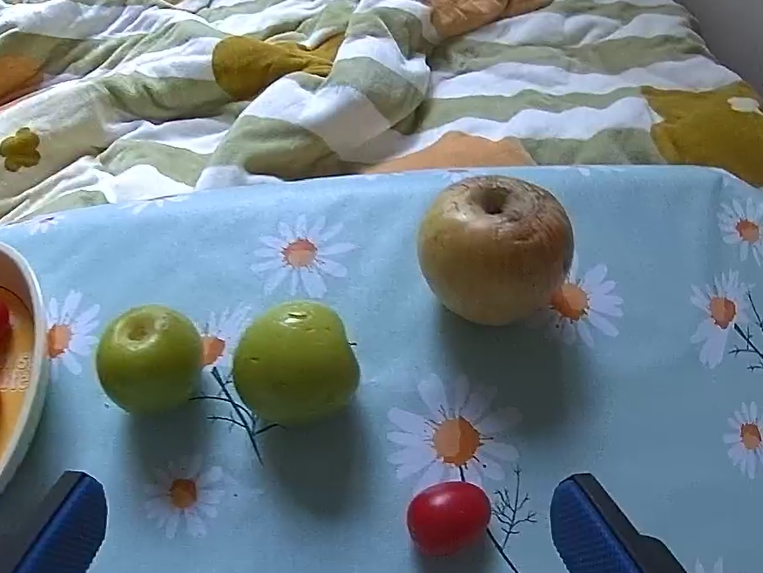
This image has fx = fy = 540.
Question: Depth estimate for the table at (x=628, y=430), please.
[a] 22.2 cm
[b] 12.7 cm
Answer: [a] 22.2 cm

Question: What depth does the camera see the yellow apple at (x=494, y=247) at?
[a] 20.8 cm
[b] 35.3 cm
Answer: [a] 20.8 cm

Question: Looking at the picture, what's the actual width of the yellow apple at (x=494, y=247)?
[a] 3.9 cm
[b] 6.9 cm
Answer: [b] 6.9 cm

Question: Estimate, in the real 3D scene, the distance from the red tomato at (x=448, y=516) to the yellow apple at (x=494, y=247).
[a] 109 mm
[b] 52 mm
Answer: [a] 109 mm

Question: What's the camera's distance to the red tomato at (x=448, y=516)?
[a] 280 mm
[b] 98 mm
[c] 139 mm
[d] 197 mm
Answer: [d] 197 mm

